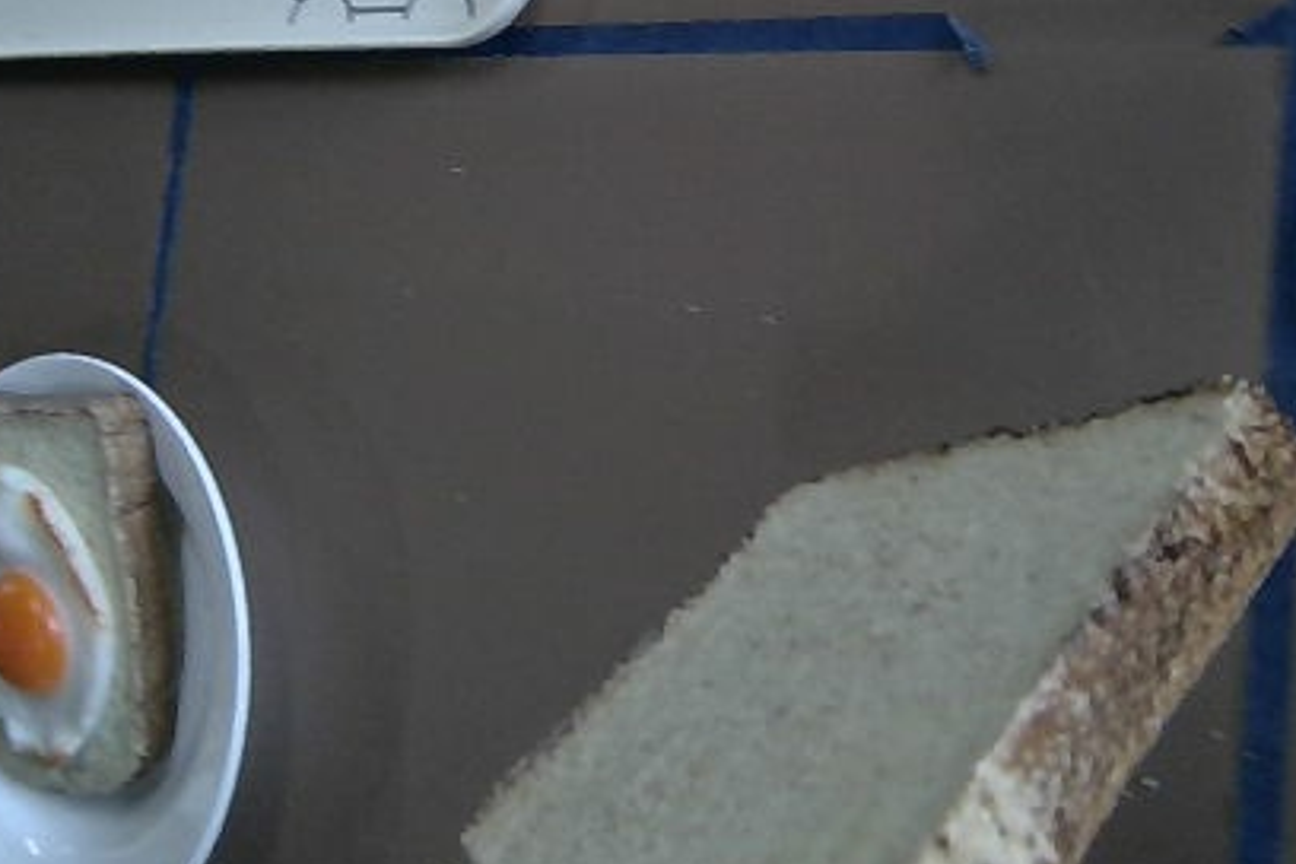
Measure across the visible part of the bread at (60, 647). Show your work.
True span ≈ 13.6 cm
Edge pixels: (30, 399), (78, 793)
Span in the image = sqrt((78 - 30)^2 + (793 - 399)^2) = 397 px
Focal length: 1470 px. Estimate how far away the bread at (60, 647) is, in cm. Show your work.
Depth = focal length * true span / span in the image = 1470 * 13.6 / 397 = 50.4 cm
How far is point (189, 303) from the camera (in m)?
0.538
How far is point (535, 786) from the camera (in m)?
0.221
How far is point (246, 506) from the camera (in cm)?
50.8
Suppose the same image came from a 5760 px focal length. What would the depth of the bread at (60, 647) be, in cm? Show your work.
Depth = focal length * true span / span in the image = 5760 * 13.6 / 397 = 197.3 cm
